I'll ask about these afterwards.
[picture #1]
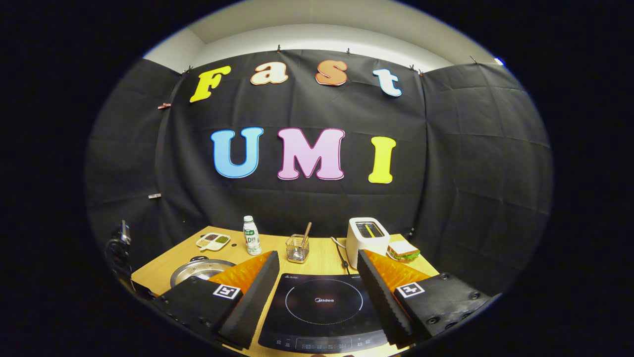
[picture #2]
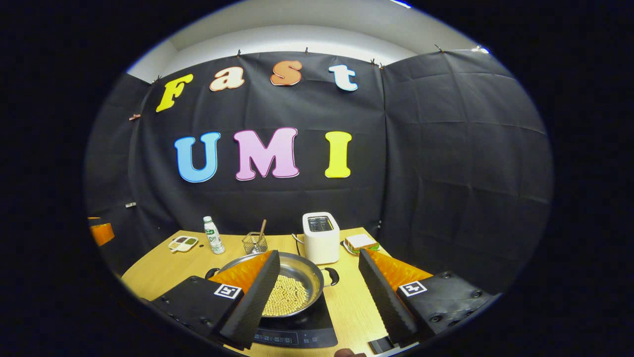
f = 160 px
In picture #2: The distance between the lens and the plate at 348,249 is 61.3 cm.
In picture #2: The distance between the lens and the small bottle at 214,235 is 54.8 cm.
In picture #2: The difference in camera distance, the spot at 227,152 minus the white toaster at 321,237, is 30.5 cm.
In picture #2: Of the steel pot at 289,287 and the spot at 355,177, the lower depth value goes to the steel pot at 289,287.
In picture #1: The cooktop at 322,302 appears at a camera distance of 30.2 cm.
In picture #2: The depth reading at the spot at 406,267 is 8.9 cm.
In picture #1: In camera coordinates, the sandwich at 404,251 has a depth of 53.0 cm.
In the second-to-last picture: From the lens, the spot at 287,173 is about 88.5 cm away.
